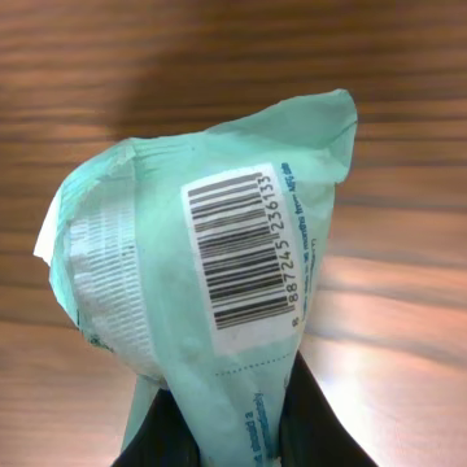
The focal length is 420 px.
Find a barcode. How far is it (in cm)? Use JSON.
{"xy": [239, 222], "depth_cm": 6.9}
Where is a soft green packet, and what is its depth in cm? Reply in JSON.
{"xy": [182, 241], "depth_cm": 7.0}
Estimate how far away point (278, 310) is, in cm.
6.9
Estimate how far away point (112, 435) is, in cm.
16.1
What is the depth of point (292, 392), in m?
0.068
